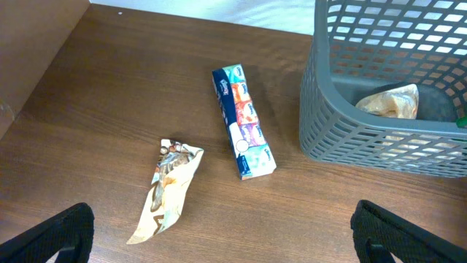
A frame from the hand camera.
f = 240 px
In the left-right direction, how far is the cream snack wrapper @ (180, 156) from the fingers in cm? Reply in plain English. -> Seen from the wrist camera, the cream snack wrapper @ (180, 156) is offset from the fingertips by 10.8 cm to the left.
What forward advance puts the fingertips level with the cream snack wrapper @ (180, 156) in cm? Reply in plain English. -> The gripper's remaining advance to be level with the cream snack wrapper @ (180, 156) is 33.7 cm.
